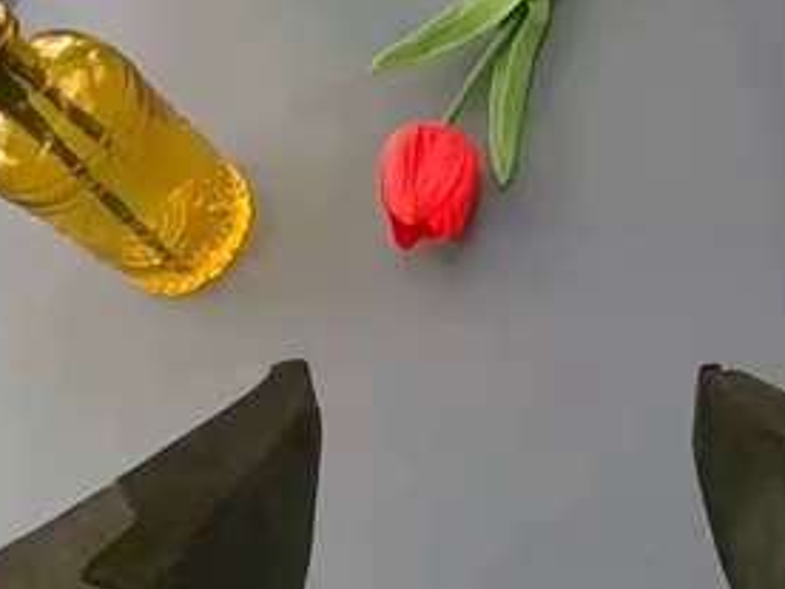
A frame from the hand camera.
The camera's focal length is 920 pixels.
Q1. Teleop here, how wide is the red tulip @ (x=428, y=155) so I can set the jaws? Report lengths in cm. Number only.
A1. 3.3

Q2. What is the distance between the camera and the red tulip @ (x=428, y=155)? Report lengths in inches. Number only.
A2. 12.6

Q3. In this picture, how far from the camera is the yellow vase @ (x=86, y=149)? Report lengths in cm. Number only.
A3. 30.4

